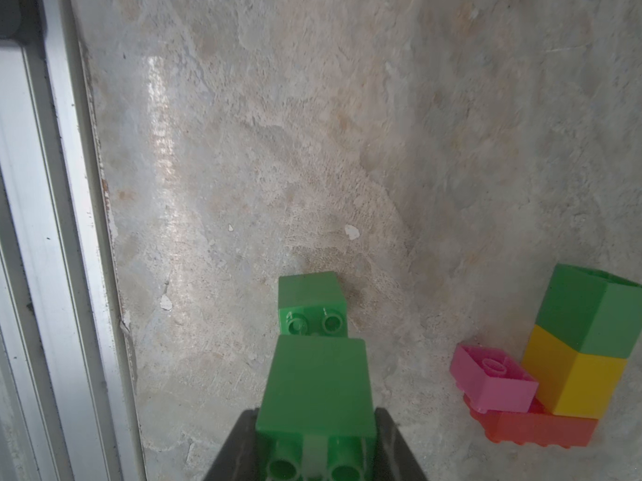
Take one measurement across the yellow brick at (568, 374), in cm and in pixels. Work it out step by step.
True span: about 3.7 cm
Opposite edges: (554, 413), (577, 352)
Span in the image = sqrt((577 - 554)^2 + (413 - 352)^2) = 65 px
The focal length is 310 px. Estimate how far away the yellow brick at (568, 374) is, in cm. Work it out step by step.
Depth = focal length * true span / span in the image = 310 * 3.7 / 65 = 17.6 cm
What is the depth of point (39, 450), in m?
0.190
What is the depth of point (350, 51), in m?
0.158
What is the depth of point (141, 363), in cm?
18.6
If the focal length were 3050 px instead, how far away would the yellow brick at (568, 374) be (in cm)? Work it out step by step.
Depth = focal length * true span / span in the image = 3050 * 3.7 / 65 = 173.6 cm
